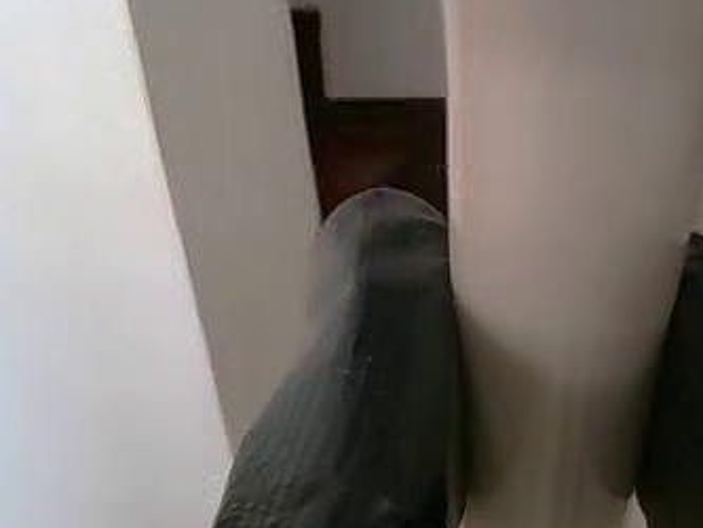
**The broom handle @ <590, 220> is how far from the surface at <598, 389> in cm? Answer in a sentence.**
The surface at <598, 389> and the broom handle @ <590, 220> sit about 1.8 cm from each other.

**Which is nearer in depth, the broom handle @ <590, 220> or the surface at <17, 246>? Answer in a sentence.**
Between the broom handle @ <590, 220> and the surface at <17, 246>, the one that comes first in depth is the broom handle @ <590, 220>.

**the depth at the surface at <121, 438> in cm? Answer in a sentence.**
The surface at <121, 438> has a depth from the camera of 52.3 cm.

